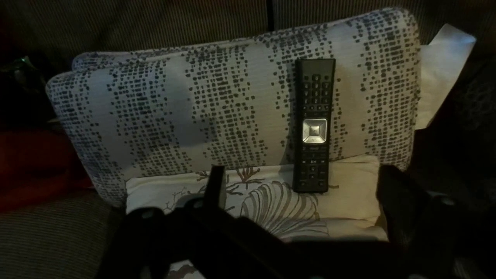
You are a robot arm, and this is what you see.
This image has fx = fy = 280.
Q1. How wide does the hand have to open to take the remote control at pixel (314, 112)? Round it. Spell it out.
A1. five centimetres

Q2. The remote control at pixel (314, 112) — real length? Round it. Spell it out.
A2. nineteen centimetres

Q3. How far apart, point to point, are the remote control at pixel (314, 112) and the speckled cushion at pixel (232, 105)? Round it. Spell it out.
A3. eleven centimetres

